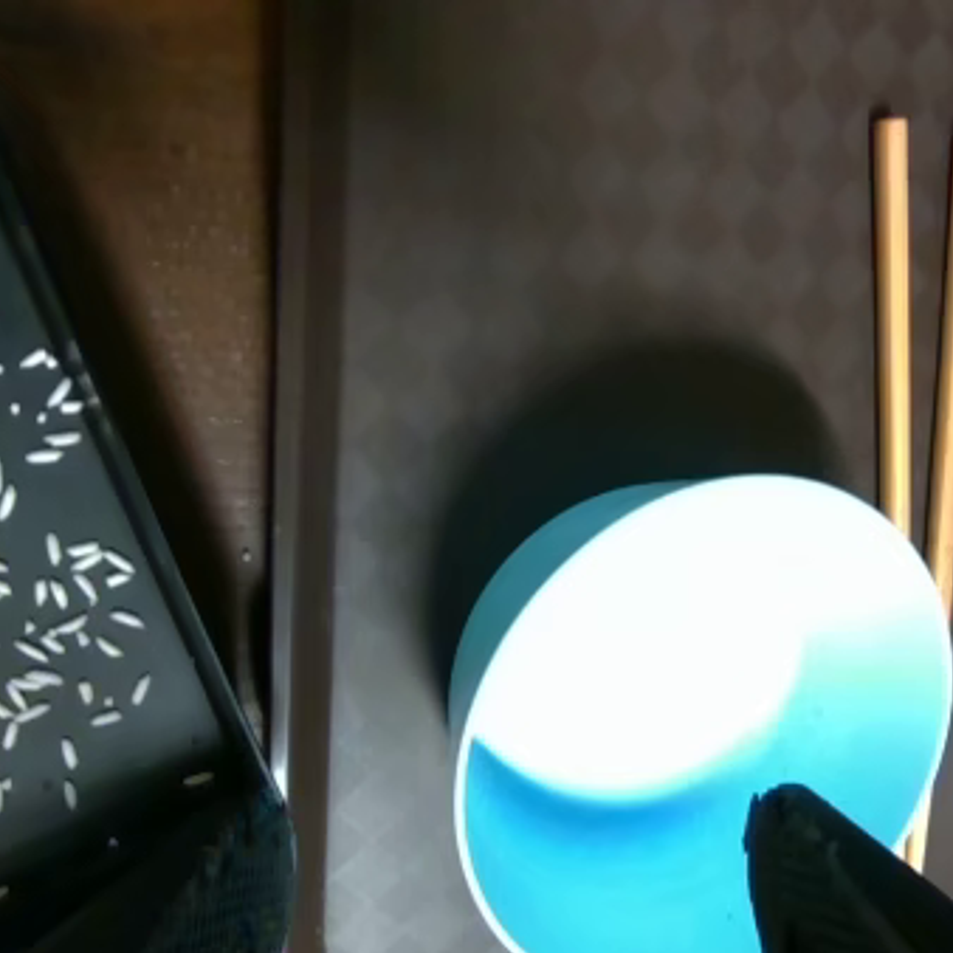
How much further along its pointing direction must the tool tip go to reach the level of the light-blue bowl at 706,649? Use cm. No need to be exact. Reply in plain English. To be level with the light-blue bowl at 706,649, the gripper must still advance 13 centimetres.
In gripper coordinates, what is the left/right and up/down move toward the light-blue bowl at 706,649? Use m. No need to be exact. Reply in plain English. Aligning the claw with the light-blue bowl at 706,649 in the end effector's frame takes 0.05 metres to the right and 0.07 metres down.
